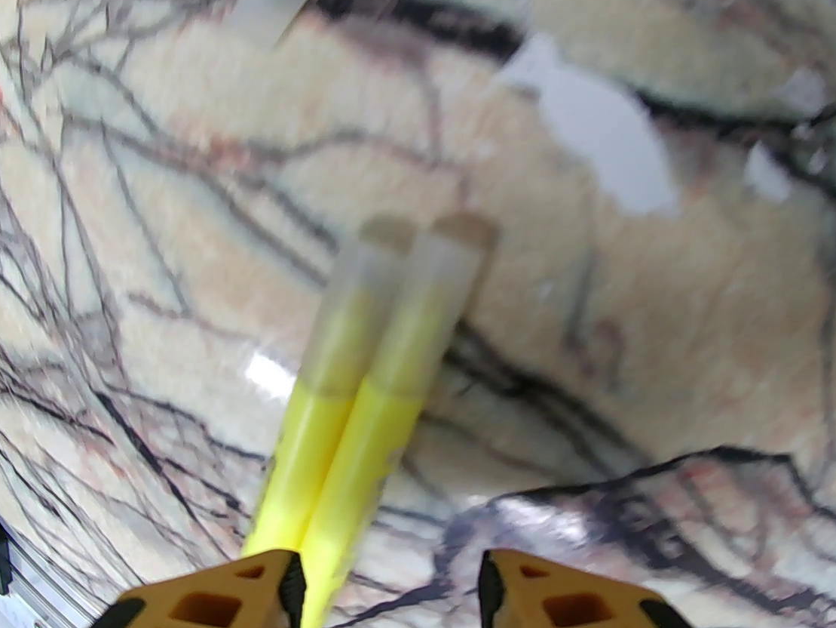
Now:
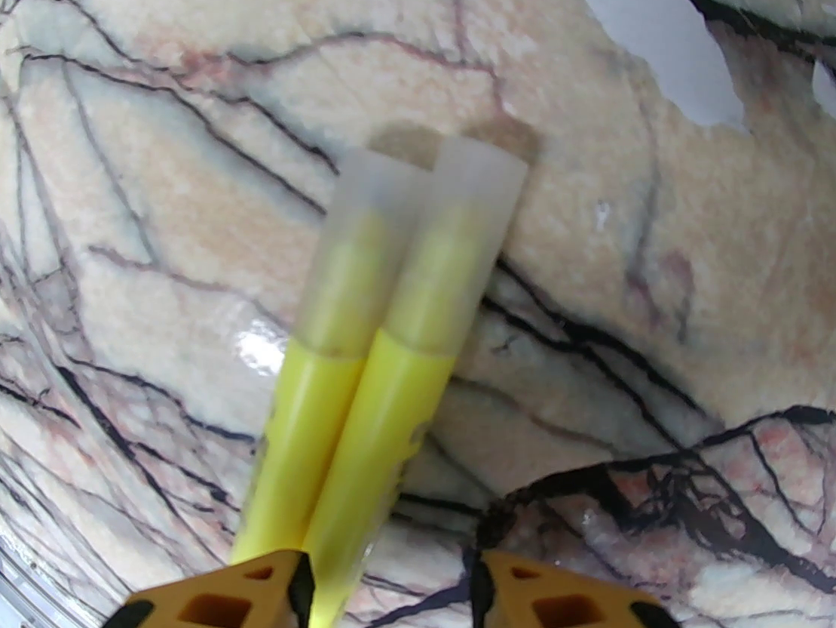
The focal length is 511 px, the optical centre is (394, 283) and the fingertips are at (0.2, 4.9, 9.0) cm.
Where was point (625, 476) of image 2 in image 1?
[565, 499]
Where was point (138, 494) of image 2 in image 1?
[162, 502]
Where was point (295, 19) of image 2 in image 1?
[303, 117]
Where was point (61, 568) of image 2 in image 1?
[82, 568]
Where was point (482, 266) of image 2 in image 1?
[444, 331]
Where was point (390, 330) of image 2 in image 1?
[373, 378]
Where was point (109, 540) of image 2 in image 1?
[132, 541]
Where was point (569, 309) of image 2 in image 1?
[516, 364]
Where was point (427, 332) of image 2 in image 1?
[400, 380]
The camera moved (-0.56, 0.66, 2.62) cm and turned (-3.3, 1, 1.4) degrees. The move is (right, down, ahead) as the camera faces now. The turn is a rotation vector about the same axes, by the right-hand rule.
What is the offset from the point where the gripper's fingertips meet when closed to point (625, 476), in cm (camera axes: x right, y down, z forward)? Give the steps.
In image 1: (565, 499)
Lens distortion: too large to triangulate
Estimated depth ≈ 9.2 cm
Right of the camera ≈ 4.8 cm
Down from the camera ≈ 4.1 cm
Offset = (right, down, depth) - fingertips = (4.8, 4.1, 9.2) - (0.2, 4.9, 9.0) = (4.6, -0.8, 0.2) cm
Is that point where the fingertips would close? maybe
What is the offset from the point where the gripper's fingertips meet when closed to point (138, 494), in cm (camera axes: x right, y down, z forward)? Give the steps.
In image 1: (162, 502)
Lens distortion: too large to triangulate
Estimated depth ≈ 12.0 cm
Right of the camera ≈ -7.2 cm
Down from the camera ≈ 6.0 cm
Offset = (right, down, depth) - fingertips = (-7.2, 6.0, 12.0) - (0.2, 4.9, 9.0) = (-7.4, 1.1, 3.0) cm
Is that point where the fingertips would close? no
